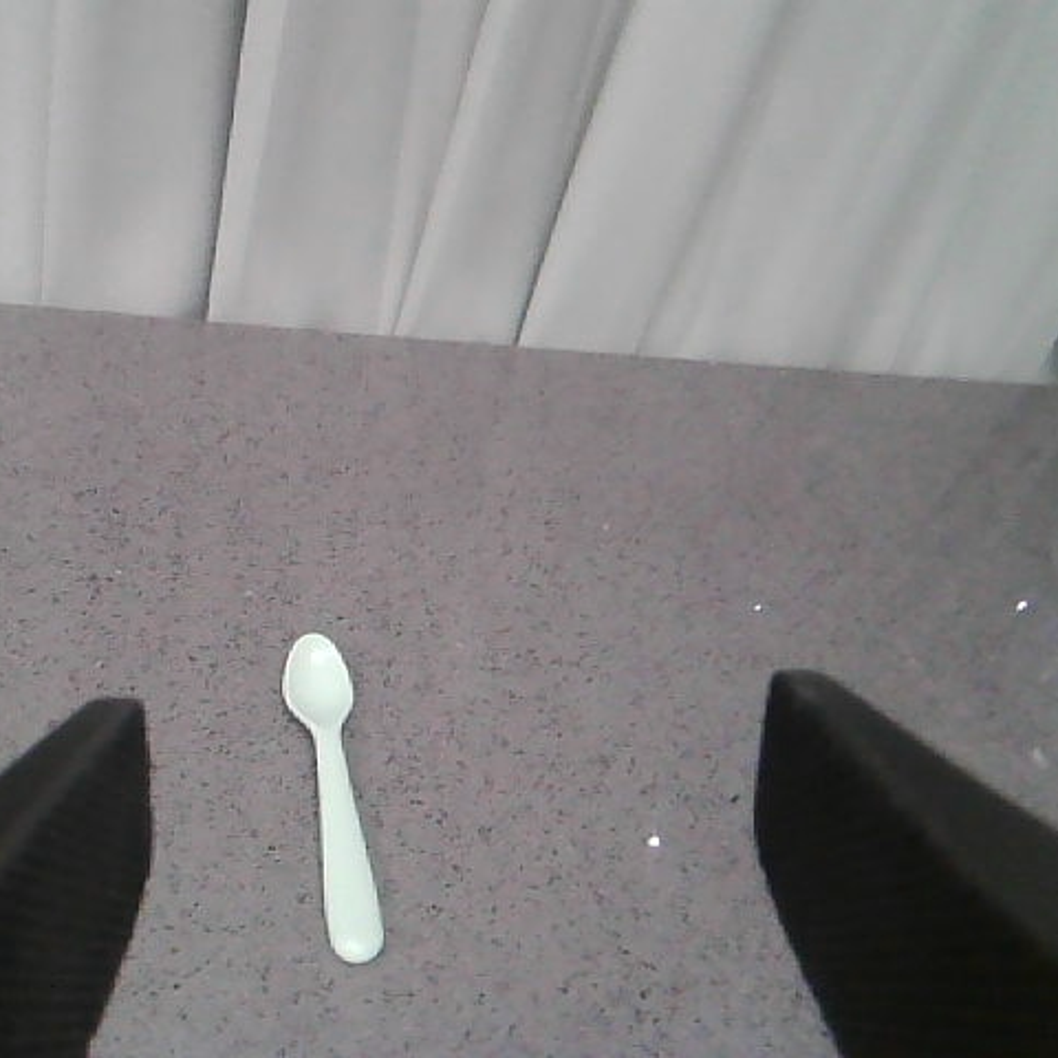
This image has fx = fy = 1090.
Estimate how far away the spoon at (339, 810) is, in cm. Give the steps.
Physical size: about 15.3 cm
Edge pixels: (306, 636), (368, 959)
Size in the image = sqrt((368 - 306)^2 + (959 - 636)^2) = 329 px
Depth = focal length * physical size / size in the image = 1090 * 15.3 / 329 = 50.7 cm
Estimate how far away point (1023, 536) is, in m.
0.758
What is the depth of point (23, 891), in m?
0.086
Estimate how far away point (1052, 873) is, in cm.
8.2
